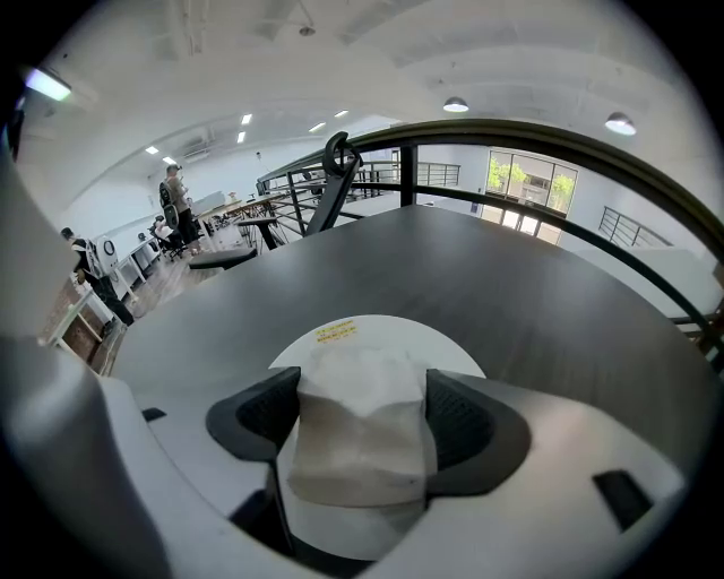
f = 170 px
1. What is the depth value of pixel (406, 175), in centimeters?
The depth is 60.5 cm.
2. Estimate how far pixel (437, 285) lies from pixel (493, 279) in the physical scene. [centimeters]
It comes to 8.4 cm.
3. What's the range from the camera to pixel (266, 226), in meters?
About 0.930 m from the camera.
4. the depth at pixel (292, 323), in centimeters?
17.3 cm.
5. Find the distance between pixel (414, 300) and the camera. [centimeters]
18.4 cm or so.
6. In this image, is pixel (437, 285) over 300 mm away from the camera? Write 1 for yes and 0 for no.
0
